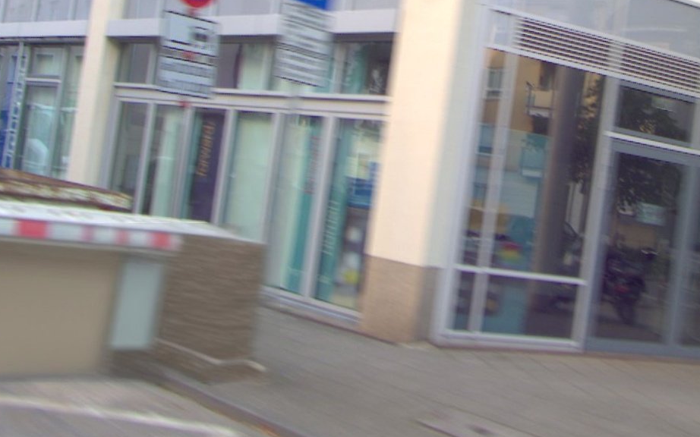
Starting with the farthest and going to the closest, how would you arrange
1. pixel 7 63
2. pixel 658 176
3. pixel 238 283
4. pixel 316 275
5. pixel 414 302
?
pixel 658 176 → pixel 7 63 → pixel 238 283 → pixel 316 275 → pixel 414 302

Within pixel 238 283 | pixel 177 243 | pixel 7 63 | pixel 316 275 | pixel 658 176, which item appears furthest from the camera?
pixel 658 176

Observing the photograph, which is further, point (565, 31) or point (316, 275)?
point (316, 275)

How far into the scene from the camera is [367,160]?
8365 mm

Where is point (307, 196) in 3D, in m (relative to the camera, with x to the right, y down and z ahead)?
(-0.48, -0.26, 9.14)

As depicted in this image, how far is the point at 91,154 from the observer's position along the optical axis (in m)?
11.9

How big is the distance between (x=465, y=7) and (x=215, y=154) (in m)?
4.42

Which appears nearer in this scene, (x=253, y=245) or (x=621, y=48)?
(x=621, y=48)

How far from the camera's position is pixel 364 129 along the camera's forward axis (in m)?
8.66

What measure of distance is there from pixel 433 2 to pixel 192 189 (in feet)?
22.0

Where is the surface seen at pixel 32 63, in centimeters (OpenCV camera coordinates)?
(-535, -258, 1376)

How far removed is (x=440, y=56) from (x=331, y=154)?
1.85m

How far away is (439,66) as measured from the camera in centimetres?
742

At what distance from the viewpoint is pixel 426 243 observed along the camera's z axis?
24.4ft

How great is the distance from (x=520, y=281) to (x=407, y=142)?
1945mm

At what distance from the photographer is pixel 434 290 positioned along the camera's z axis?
756cm

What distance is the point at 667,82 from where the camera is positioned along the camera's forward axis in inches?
317

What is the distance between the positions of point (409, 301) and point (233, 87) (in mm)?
4043

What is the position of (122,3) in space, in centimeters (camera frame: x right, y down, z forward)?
(-337, -313, 1185)

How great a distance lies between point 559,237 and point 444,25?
6.58m

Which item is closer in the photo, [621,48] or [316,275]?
[621,48]

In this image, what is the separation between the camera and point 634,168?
65.4 feet

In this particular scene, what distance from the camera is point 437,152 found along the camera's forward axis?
7.39 metres
